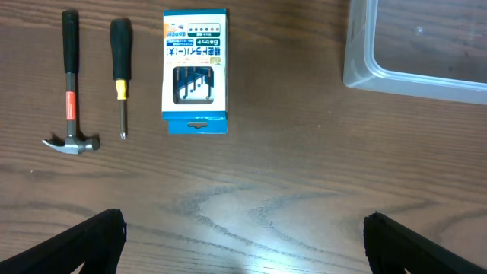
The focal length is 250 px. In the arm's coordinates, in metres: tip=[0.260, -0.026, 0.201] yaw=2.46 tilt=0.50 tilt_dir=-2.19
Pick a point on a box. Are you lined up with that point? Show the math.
Box: pixel (195, 27)
Where the gripper would land: (250, 171)
Error right in the picture: about -0.066 m
Error up in the picture: about 0.172 m
Picture right, in the arm's axes = (cos(yaw), sin(yaw)) = (cos(2.46), sin(2.46)) = (-0.777, 0.630)
Picture up, in the arm's axes = (-sin(yaw), cos(yaw)) = (-0.630, -0.777)
Move = error right * picture right + error up * picture up = -0.066 * (-0.777, 0.630) + 0.172 * (-0.630, -0.777) = (-0.057, -0.175) m
New position = tip + move = (0.260, -0.026) + (-0.057, -0.175) = (0.203, -0.201) m
Length of the move = sqrt((-0.057)^2 + (-0.175)^2) = 0.184 m
Lined up (within 0.02 m)? 0.184 >= 0.02, so no
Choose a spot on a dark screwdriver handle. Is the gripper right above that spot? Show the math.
Dark screwdriver handle: pixel (120, 26)
Where the gripper would land: (250, 171)
Error right in the picture: about -0.163 m
Error up in the picture: about 0.179 m
Picture right, in the arm's axes = (cos(yaw), sin(yaw)) = (cos(2.46), sin(2.46)) = (-0.777, 0.630)
Picture up, in the arm's axes = (-sin(yaw), cos(yaw)) = (-0.630, -0.777)
Move = error right * picture right + error up * picture up = -0.163 * (-0.777, 0.630) + 0.179 * (-0.630, -0.777) = (0.014, -0.242) m
New position = tip + move = (0.260, -0.026) + (0.014, -0.242) = (0.274, -0.268) m
Length of the move = sqrt(0.014^2 + (-0.242)^2) = 0.242 m
Lined up (within 0.02 m)? 0.242 >= 0.02, so no
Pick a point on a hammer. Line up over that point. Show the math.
Hammer: pixel (73, 145)
Where the gripper would land: (250, 171)
Error right in the picture: about -0.221 m
Error up in the picture: about 0.029 m
Picture right, in the arm's axes = (cos(yaw), sin(yaw)) = (cos(2.46), sin(2.46)) = (-0.777, 0.630)
Picture up, in the arm's axes = (-sin(yaw), cos(yaw)) = (-0.630, -0.777)
Move = error right * picture right + error up * picture up = -0.221 * (-0.777, 0.630) + 0.029 * (-0.630, -0.777) = (0.153, -0.162) m
New position = tip + move = (0.260, -0.026) + (0.153, -0.162) = (0.413, -0.188) m
Length of the move = sqrt(0.153^2 + (-0.162)^2) = 0.223 m
Lined up before the move (within 0.02 m)? 0.223 >= 0.02, so no
